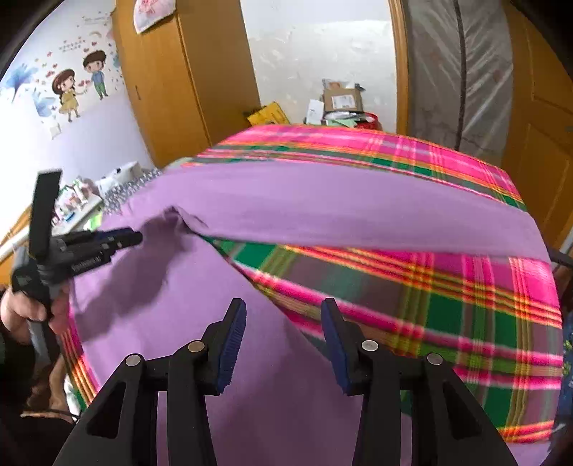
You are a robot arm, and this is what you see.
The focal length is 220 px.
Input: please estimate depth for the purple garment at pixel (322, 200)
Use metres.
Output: The purple garment at pixel (322, 200) sits about 0.276 metres away.
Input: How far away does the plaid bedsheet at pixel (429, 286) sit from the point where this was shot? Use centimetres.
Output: Its depth is about 17.4 centimetres.
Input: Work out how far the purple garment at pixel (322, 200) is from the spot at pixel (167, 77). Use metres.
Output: Estimated: 1.254 metres.
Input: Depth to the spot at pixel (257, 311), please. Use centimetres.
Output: Roughly 17.9 centimetres from the viewpoint.
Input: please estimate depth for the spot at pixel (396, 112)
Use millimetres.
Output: 995 millimetres.
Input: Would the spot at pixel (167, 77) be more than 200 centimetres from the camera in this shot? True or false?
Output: False.
